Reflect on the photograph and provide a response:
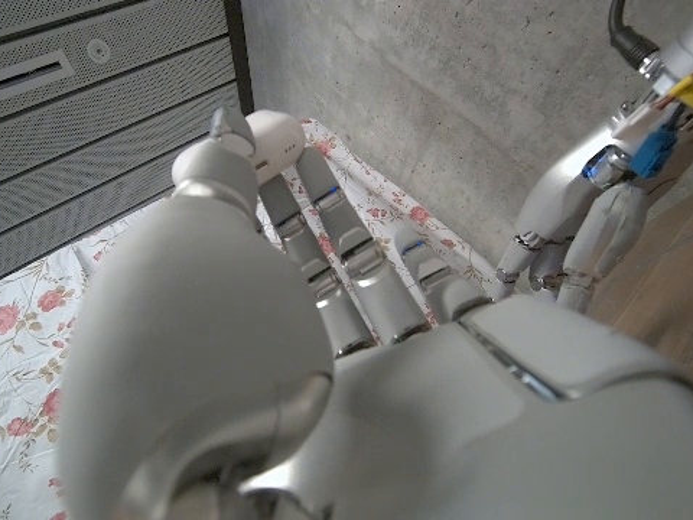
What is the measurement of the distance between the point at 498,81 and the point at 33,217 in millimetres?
1775

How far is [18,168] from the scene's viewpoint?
1.136 m

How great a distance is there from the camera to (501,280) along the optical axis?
340 millimetres

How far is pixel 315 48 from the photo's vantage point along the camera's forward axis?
1187 millimetres

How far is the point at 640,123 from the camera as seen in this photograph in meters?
0.211

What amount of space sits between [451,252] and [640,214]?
0.721m

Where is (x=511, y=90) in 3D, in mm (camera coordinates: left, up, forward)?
(-371, 354, 778)

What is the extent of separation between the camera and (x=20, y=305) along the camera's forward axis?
0.654 metres

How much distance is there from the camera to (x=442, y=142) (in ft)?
3.210

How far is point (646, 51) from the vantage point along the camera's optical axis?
231mm

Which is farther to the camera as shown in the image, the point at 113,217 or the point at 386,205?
the point at 113,217

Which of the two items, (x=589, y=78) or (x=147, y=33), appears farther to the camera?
(x=147, y=33)

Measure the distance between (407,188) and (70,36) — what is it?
1.269 meters

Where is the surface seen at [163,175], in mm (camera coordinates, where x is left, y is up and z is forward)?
(966, 408, 1619)

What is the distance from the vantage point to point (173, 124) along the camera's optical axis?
1.502 metres

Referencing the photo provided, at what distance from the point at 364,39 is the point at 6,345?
1168 millimetres

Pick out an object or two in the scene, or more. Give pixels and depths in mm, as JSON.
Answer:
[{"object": "concrete wall", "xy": [442, 100], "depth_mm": 915}]

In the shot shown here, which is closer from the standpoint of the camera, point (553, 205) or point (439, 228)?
point (553, 205)
